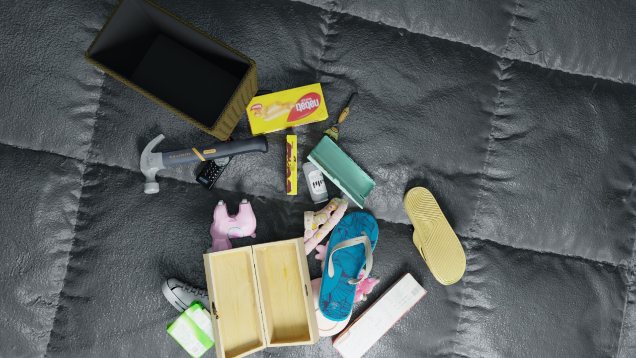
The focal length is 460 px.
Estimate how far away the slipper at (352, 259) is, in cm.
112.3
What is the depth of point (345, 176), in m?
1.122
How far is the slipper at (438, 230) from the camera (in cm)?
119.6
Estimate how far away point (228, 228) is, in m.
1.099
